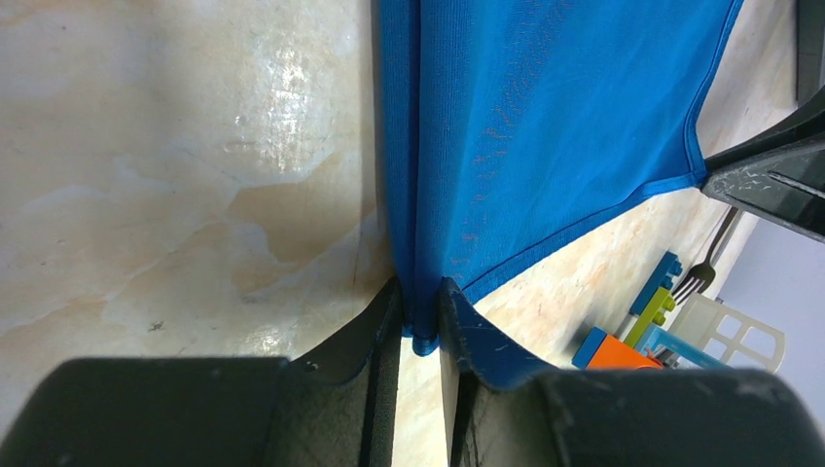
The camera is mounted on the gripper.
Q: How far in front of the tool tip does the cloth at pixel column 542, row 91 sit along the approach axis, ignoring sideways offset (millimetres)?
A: 59 mm
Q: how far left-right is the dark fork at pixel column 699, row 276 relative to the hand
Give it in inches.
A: 12.2 in right
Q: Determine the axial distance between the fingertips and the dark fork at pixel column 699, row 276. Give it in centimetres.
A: 18.1 cm
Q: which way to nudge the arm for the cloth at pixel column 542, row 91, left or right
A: right
